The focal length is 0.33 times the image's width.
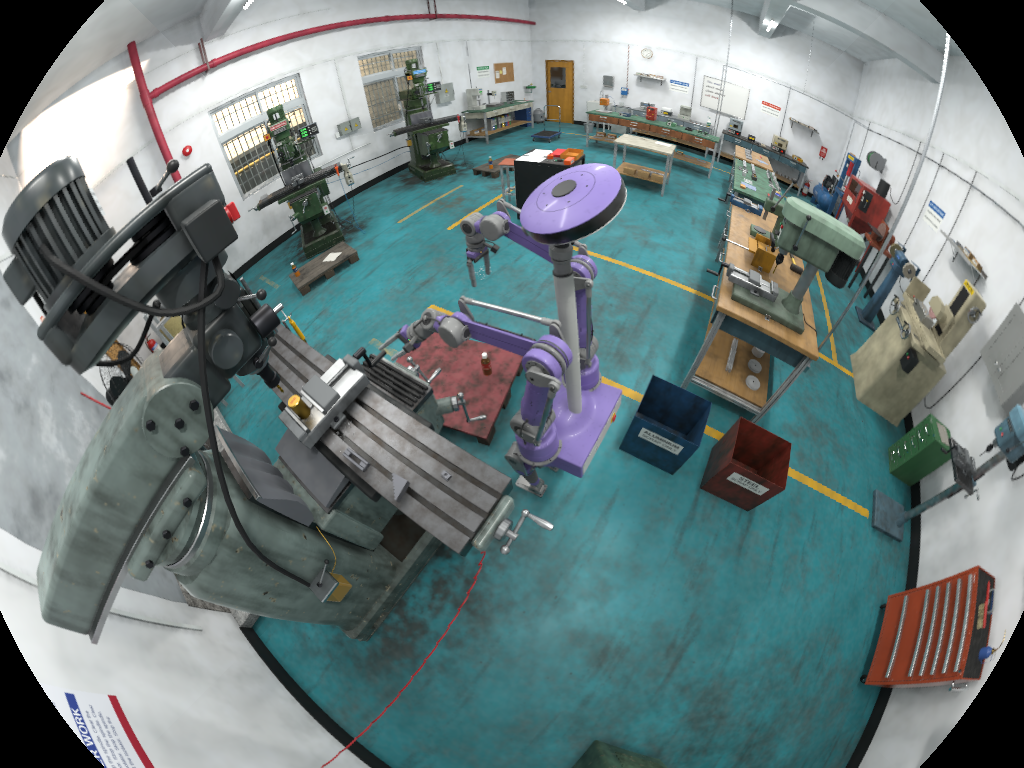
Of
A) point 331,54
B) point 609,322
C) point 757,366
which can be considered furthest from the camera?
point 331,54

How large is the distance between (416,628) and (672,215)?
17.129 ft

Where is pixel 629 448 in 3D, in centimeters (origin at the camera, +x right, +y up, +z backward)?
(72.5, -39.8, -197.1)

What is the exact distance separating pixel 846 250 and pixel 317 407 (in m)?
2.41

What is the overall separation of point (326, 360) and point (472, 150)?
7.10 meters

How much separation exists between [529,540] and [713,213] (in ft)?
16.78

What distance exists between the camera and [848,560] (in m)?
1.30

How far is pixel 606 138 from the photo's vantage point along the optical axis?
19.342 feet

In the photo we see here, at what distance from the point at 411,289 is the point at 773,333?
303.0 centimetres

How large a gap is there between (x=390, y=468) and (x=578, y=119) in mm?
10684

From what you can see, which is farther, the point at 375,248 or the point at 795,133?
the point at 795,133

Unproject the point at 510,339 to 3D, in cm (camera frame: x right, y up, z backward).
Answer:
(-0.4, 11.3, -85.5)

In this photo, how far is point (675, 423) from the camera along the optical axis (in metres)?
2.04

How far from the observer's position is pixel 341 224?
3.99 metres

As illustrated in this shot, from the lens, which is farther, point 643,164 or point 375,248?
point 643,164

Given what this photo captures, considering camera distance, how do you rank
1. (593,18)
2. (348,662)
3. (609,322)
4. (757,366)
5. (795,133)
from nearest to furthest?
(348,662), (757,366), (609,322), (795,133), (593,18)

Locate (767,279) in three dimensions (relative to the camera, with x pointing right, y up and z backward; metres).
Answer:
(1.705, 0.697, -1.726)

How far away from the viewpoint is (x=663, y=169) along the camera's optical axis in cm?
520.5

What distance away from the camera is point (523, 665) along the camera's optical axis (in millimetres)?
1332

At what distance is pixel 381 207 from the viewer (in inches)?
179.70

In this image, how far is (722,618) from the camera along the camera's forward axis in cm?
133.8

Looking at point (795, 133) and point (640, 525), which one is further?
point (795, 133)

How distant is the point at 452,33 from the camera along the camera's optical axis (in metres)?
4.38
